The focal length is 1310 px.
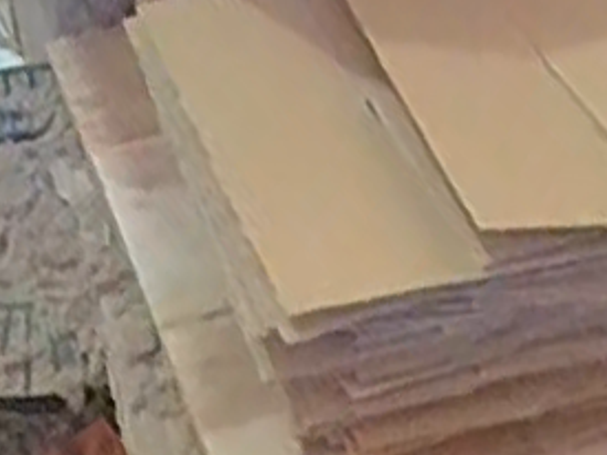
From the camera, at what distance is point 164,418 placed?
629mm

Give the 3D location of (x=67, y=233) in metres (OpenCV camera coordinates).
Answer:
(-0.127, 0.003, 0.700)

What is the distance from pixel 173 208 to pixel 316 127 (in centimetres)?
14.0

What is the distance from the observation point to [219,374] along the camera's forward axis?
63.6cm

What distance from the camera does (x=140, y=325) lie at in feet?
2.16

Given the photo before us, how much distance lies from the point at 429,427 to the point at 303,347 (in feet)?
0.28

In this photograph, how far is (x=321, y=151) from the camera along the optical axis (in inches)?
21.54

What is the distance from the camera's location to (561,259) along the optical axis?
1.687 ft

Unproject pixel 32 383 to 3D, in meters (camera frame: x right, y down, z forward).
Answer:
(-0.135, 0.077, 0.638)

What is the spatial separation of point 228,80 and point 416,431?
16.9 cm

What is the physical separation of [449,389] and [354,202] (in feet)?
0.29

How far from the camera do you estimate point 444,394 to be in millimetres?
547

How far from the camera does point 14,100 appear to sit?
0.78m

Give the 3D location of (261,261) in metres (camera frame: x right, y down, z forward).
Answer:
(-0.016, 0.013, 0.499)

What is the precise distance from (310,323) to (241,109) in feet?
0.37

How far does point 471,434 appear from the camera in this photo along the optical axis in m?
0.57

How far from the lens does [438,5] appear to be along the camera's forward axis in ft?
1.94
